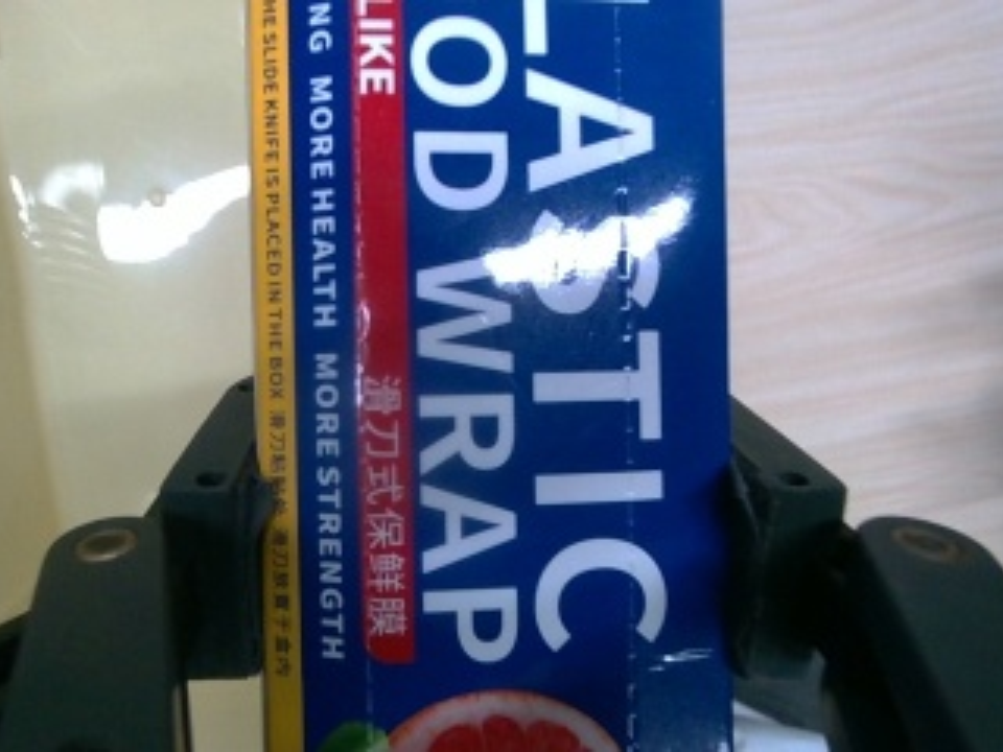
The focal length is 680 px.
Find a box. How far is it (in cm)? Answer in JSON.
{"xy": [487, 148], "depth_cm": 7.9}
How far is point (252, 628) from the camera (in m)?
0.076
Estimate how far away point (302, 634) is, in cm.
7.7
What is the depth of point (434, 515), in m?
0.078
